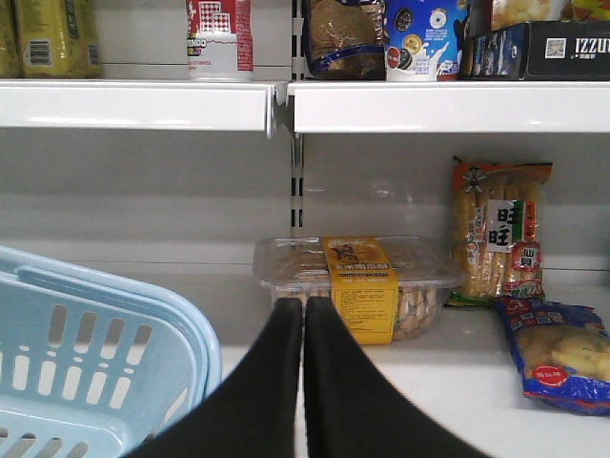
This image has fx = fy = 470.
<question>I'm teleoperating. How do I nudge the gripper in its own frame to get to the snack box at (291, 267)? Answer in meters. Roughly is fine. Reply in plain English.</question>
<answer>In the gripper's own frame, the offset from the fingertips to the snack box at (291, 267) is 0.01 m left, 0.18 m down and 0.39 m forward.</answer>
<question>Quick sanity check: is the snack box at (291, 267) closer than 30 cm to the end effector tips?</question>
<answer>No.</answer>
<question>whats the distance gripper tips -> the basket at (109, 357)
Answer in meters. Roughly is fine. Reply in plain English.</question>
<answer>The separation between the fingertips and the basket at (109, 357) measures 0.24 m.</answer>
